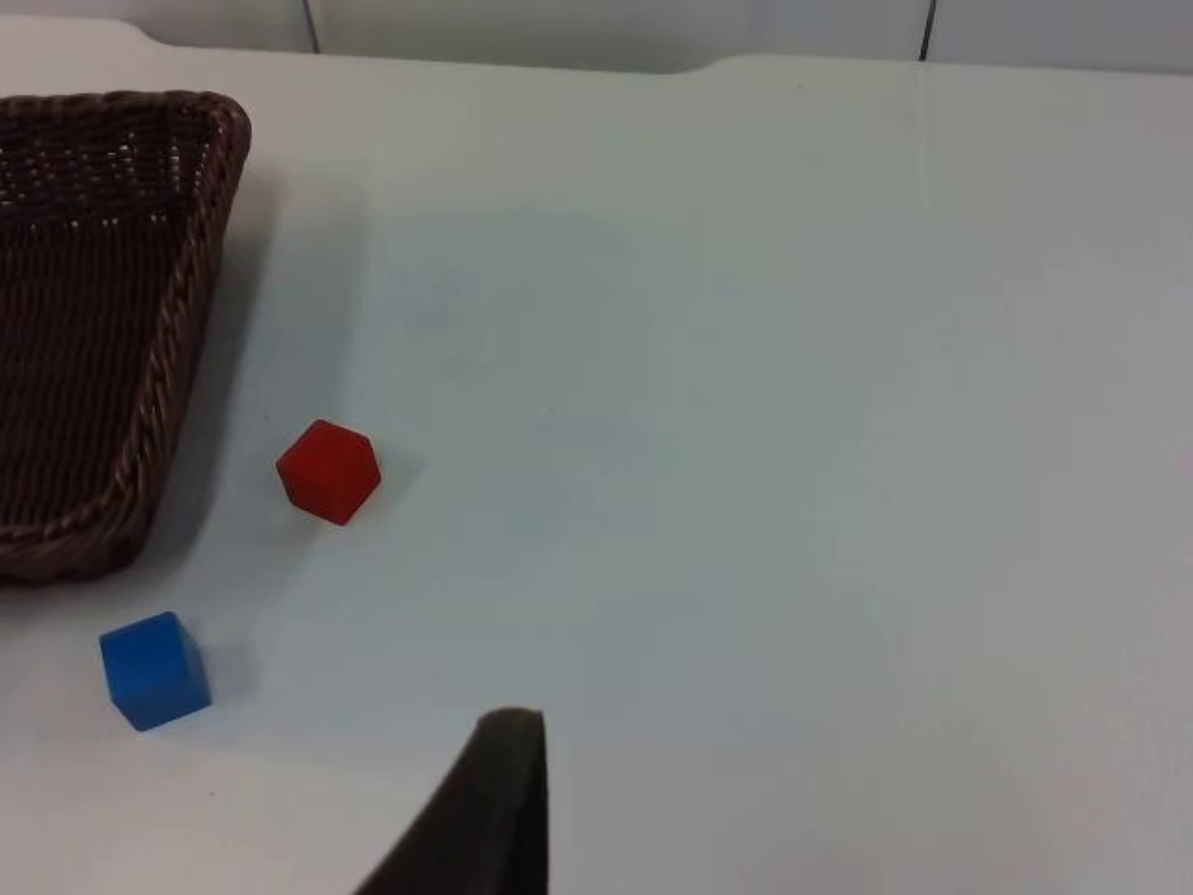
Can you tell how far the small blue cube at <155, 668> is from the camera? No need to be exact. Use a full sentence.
The camera is separated from the small blue cube at <155, 668> by 42 centimetres.

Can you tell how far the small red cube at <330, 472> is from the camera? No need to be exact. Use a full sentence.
The camera is separated from the small red cube at <330, 472> by 48 centimetres.

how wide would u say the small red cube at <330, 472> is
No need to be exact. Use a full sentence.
The true width of the small red cube at <330, 472> is 4 centimetres.

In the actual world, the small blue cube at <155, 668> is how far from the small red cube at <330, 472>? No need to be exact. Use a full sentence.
The distance of the small blue cube at <155, 668> from the small red cube at <330, 472> is about 11 centimetres.

